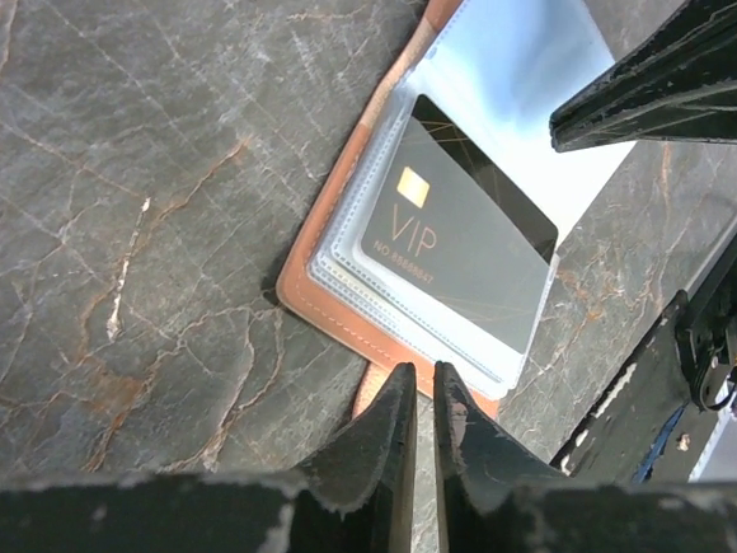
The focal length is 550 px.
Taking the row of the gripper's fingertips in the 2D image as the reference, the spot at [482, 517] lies below it.
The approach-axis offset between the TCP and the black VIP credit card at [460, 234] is 0.05 meters.
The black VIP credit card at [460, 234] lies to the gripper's right.
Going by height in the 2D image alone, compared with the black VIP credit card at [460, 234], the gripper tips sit lower.
